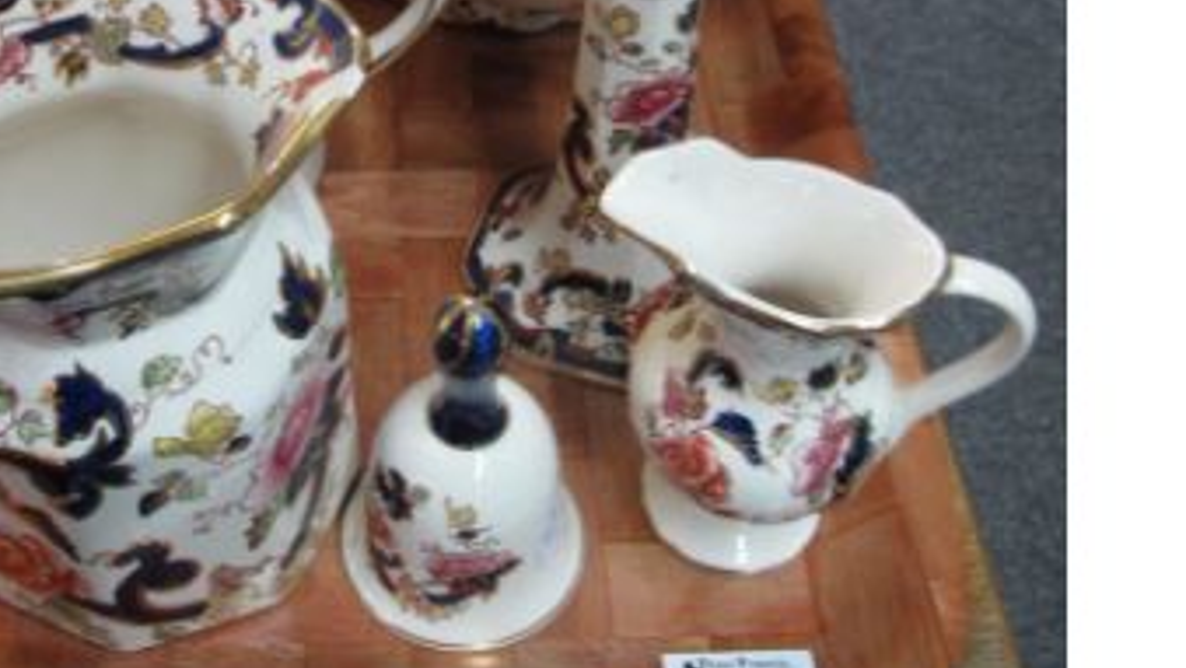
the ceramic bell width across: 6.8 centimetres
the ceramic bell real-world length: 10.6 centimetres
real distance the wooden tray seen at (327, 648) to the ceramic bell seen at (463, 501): 7.5 centimetres
